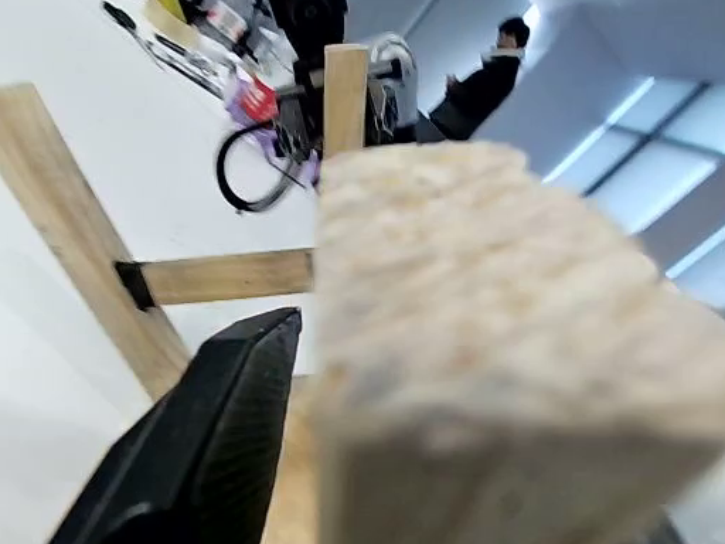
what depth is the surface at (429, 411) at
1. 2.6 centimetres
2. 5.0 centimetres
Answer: 2.
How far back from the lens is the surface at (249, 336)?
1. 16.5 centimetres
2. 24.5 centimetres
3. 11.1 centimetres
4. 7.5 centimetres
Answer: 4.
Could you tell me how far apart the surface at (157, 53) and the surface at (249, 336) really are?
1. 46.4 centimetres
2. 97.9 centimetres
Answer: 2.
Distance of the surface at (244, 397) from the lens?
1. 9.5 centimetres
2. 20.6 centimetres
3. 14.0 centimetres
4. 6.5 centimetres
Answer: 4.
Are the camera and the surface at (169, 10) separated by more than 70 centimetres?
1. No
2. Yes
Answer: 2.
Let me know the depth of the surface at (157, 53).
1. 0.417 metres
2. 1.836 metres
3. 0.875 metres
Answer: 3.
